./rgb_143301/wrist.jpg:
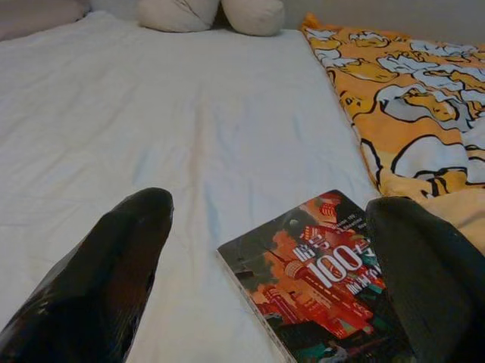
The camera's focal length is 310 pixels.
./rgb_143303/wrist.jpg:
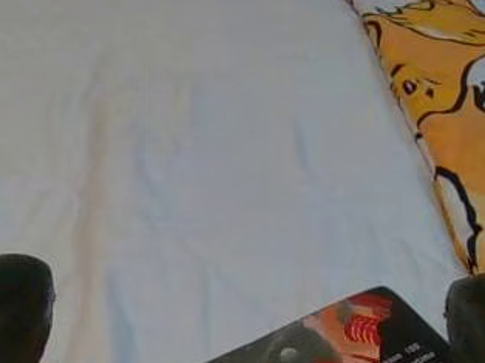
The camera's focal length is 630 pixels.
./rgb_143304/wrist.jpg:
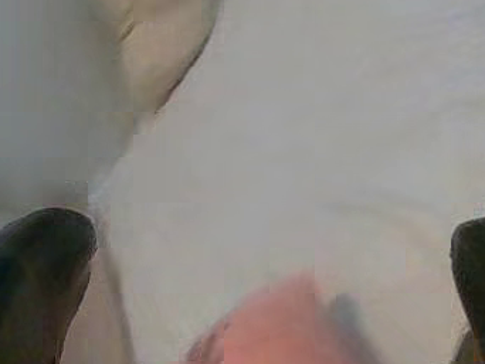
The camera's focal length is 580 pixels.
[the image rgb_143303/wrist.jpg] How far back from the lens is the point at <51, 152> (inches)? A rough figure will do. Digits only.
17
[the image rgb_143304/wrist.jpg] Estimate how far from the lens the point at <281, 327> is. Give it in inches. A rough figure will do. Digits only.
11
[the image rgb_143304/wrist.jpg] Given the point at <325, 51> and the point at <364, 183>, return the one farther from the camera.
point at <325, 51>
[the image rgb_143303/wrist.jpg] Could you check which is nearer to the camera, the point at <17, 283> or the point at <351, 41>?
point at <17, 283>
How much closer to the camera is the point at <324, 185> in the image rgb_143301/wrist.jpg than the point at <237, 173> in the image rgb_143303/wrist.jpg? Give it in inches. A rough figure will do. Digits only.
3
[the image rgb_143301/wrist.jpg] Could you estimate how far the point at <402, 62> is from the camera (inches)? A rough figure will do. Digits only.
30
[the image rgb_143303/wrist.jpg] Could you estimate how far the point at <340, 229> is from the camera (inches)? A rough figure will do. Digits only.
15
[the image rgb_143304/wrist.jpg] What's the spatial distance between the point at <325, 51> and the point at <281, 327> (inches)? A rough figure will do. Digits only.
14
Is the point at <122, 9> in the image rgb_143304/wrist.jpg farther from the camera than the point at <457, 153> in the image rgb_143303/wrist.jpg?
Yes.
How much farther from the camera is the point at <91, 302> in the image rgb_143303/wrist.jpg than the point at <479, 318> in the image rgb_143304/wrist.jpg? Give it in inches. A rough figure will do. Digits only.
8
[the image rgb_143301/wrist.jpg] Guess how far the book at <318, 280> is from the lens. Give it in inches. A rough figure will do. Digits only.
10
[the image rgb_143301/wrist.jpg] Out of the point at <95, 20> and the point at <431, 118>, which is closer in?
point at <431, 118>
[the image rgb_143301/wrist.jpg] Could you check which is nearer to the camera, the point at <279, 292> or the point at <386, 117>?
point at <279, 292>
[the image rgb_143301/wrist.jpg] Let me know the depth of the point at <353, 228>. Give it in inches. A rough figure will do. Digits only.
11
